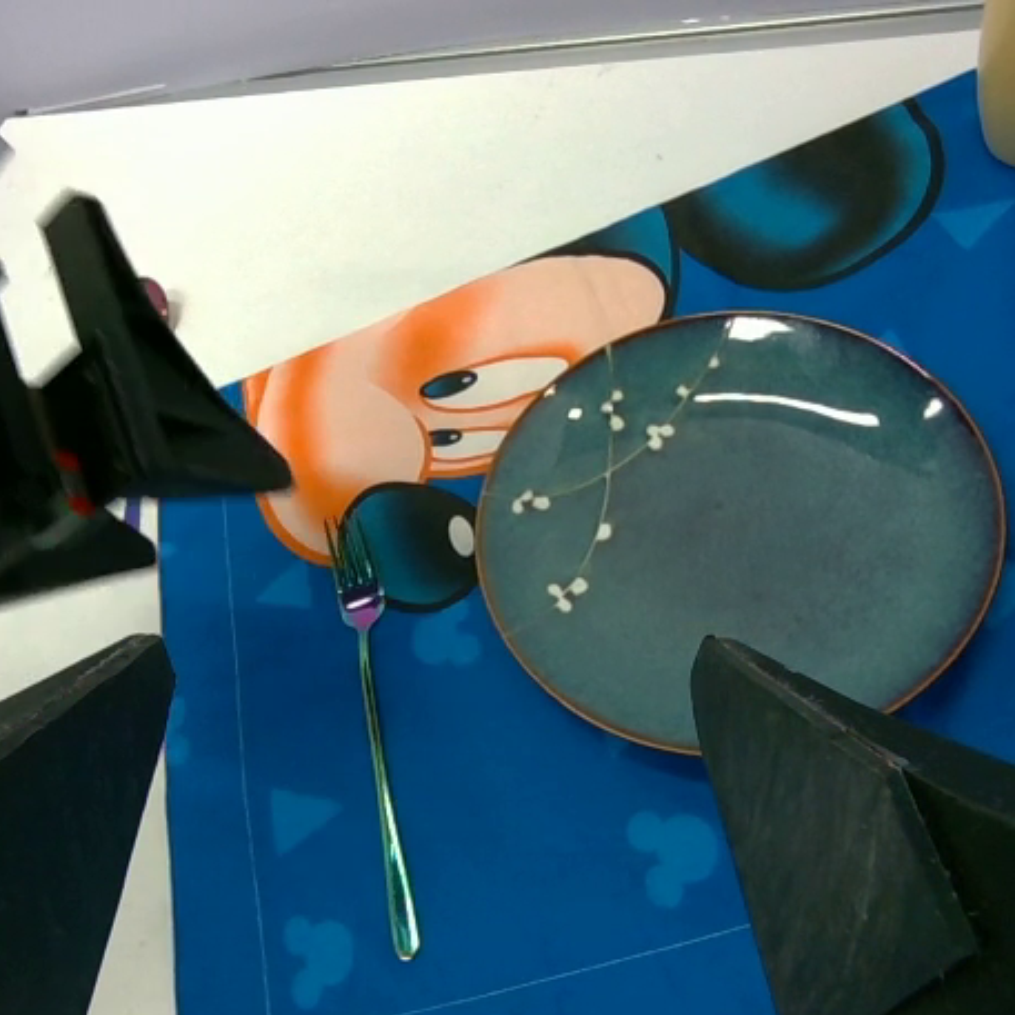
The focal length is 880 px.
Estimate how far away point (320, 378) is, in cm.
52.8
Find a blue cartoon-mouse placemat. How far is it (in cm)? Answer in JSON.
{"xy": [589, 942], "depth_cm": 33.2}
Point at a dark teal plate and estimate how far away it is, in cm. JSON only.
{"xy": [756, 478], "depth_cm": 39.2}
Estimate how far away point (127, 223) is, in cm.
68.5
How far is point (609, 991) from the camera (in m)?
0.322
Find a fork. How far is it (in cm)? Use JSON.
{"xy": [356, 578], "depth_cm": 44.8}
